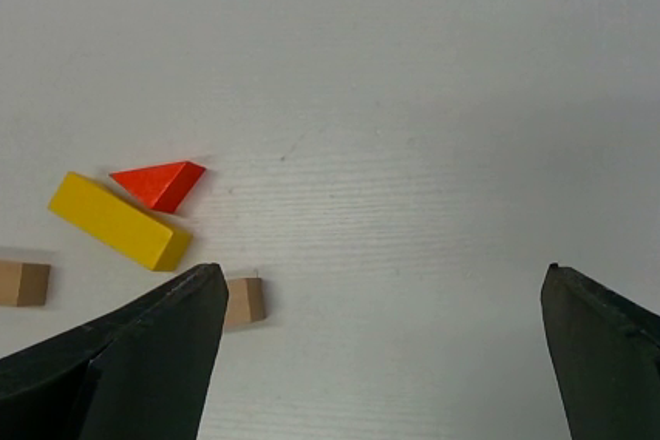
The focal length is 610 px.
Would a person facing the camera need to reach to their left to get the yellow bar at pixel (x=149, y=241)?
No
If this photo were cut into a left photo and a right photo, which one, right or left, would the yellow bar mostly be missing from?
Right
